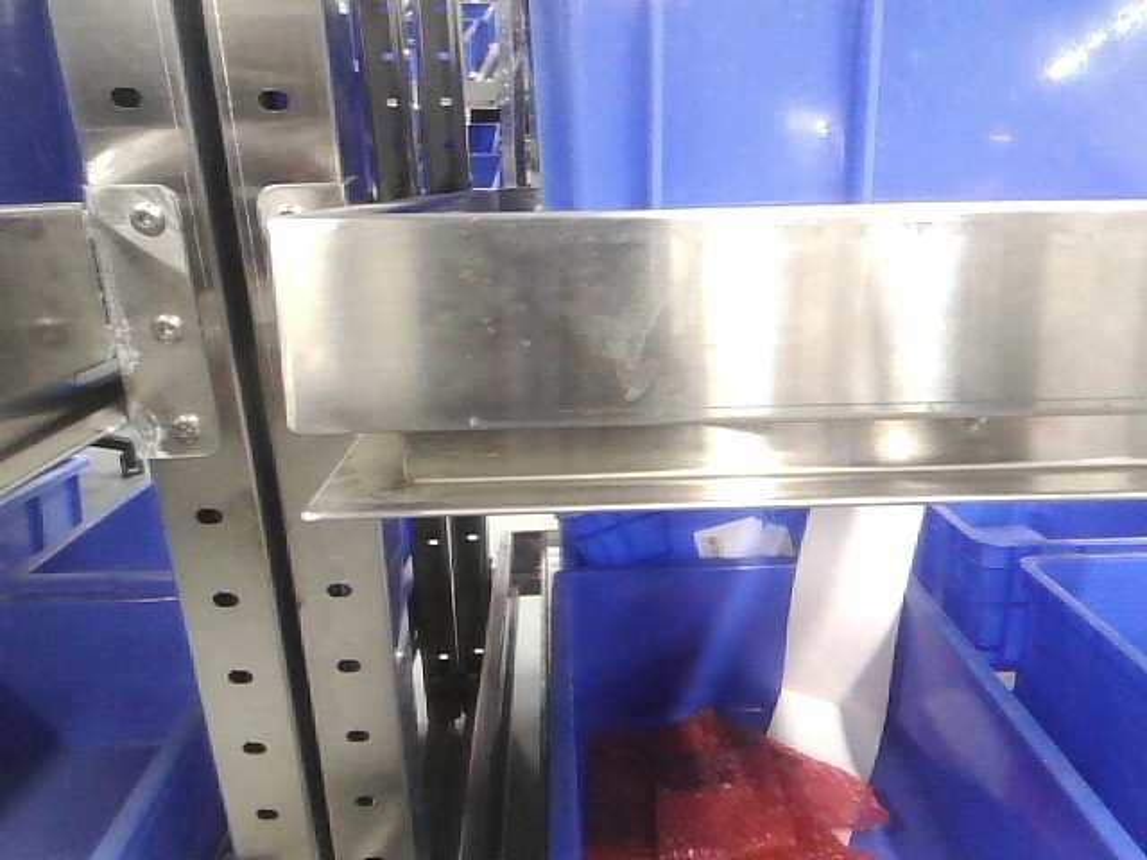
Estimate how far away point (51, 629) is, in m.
0.890
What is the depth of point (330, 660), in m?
0.486
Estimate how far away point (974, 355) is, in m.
0.289
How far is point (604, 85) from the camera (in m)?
0.278
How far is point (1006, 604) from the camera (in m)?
0.994
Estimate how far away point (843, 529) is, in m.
0.882
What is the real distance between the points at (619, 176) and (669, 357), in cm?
6.0
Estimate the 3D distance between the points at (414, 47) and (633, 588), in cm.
63.7
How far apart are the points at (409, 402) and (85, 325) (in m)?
0.208
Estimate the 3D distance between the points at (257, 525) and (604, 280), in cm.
25.3
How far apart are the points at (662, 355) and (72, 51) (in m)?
0.278
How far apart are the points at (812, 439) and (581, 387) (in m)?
0.095
